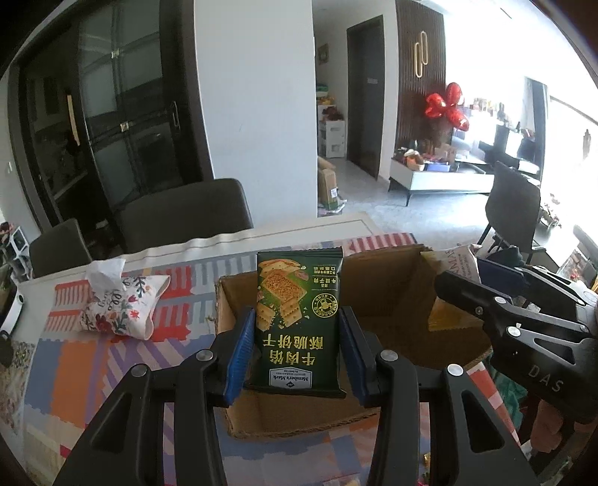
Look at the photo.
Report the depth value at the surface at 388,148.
About 215.8 centimetres
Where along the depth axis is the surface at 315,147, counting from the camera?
About 118.9 centimetres
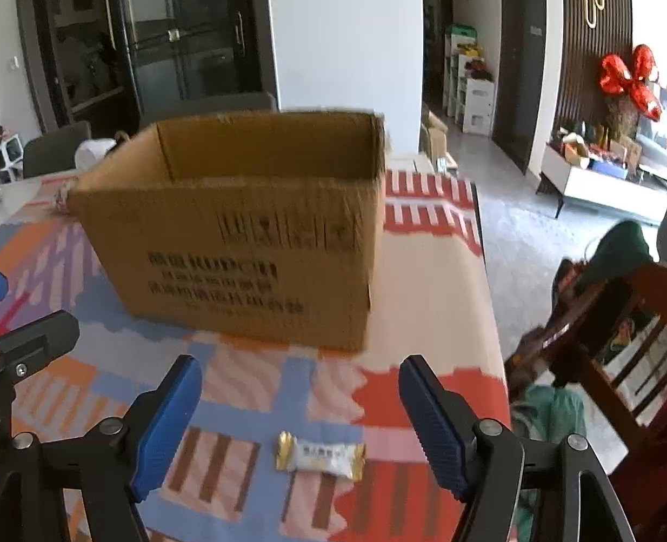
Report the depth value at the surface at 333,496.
About 17.5 centimetres
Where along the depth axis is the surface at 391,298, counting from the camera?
About 30.9 centimetres
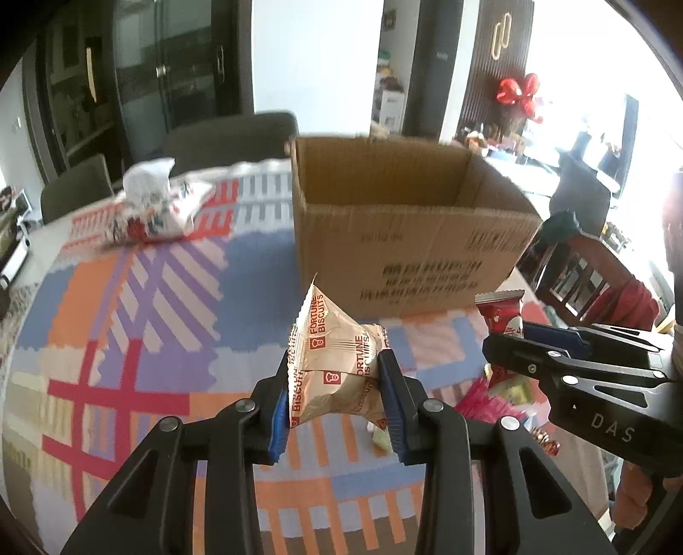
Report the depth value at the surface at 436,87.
About 208.4 centimetres
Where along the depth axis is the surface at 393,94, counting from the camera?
About 259.7 centimetres
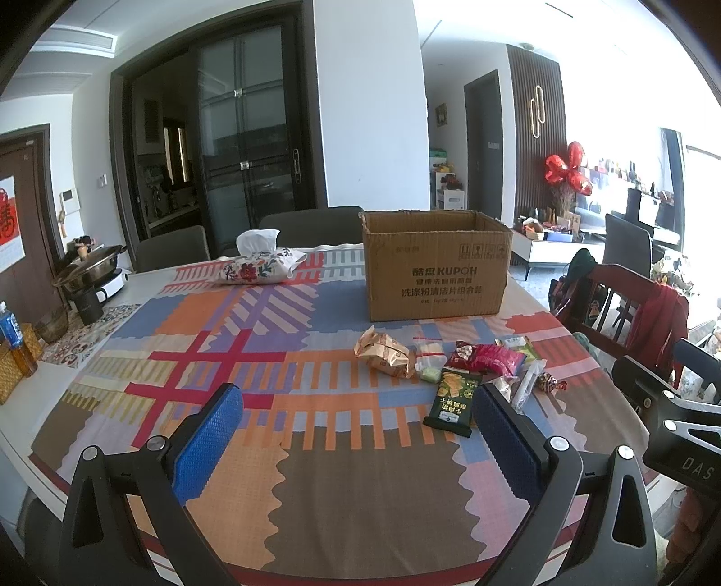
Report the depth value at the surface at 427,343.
About 37.2 centimetres
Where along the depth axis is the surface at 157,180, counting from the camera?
About 228.3 centimetres
